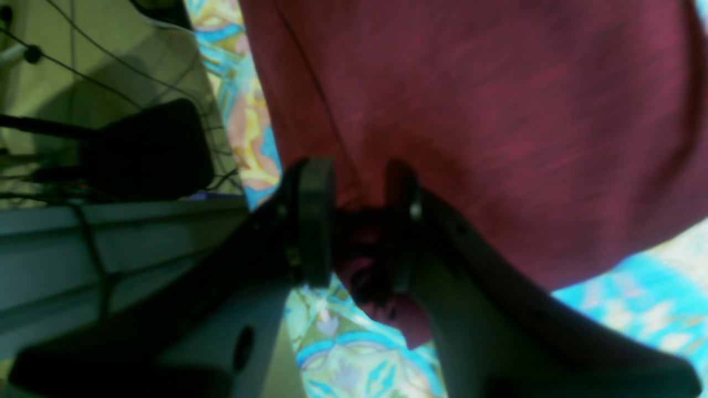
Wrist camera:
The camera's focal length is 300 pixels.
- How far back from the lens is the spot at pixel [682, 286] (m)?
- about 0.130 meters
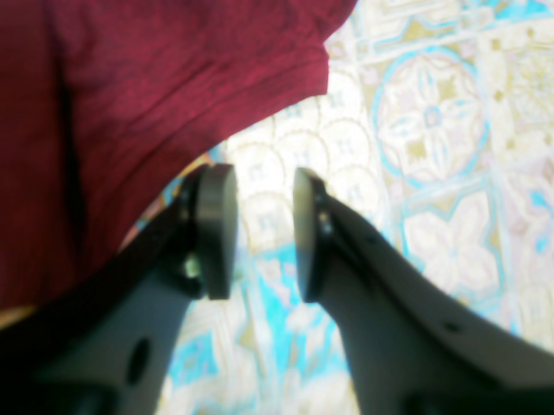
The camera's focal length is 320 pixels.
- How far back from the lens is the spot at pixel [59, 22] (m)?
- about 0.147 meters
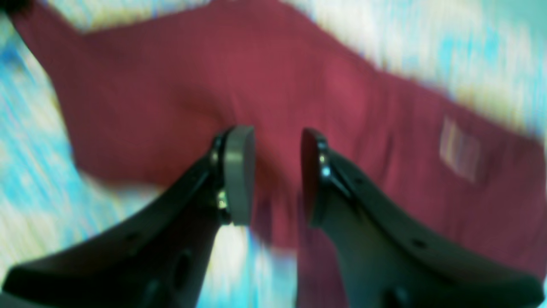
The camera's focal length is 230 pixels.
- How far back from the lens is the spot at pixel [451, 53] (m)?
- about 0.319 meters
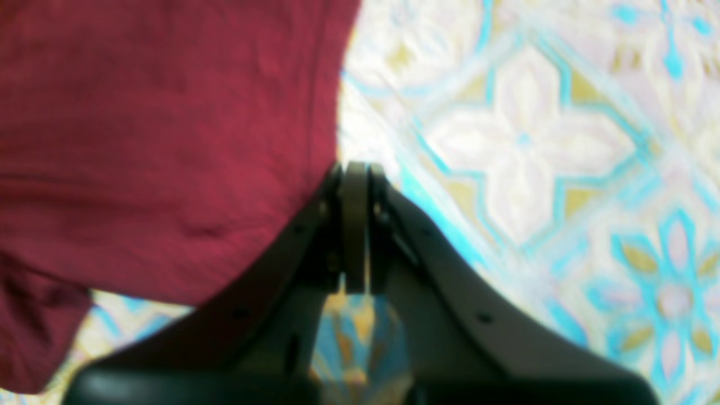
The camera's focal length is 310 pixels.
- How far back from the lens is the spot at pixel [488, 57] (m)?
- about 0.146 meters
